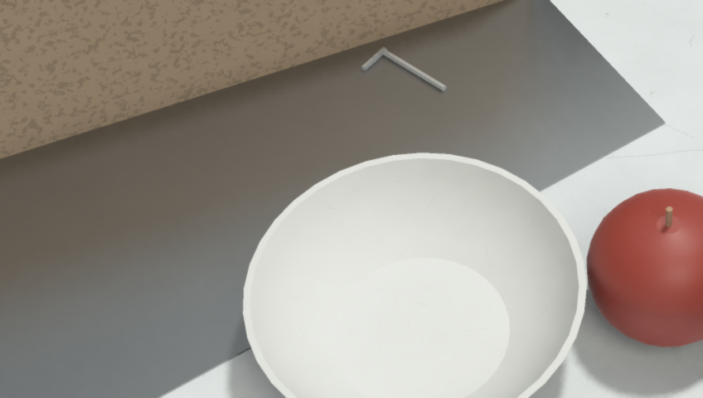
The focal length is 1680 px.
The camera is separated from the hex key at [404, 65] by 805 millimeters.
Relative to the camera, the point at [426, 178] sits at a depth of 729 millimeters.
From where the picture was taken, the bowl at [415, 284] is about 726 millimeters away.
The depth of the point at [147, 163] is 791 millimeters.
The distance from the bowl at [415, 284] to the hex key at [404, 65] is 129 millimeters.
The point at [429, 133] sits 781 millimeters from the camera.
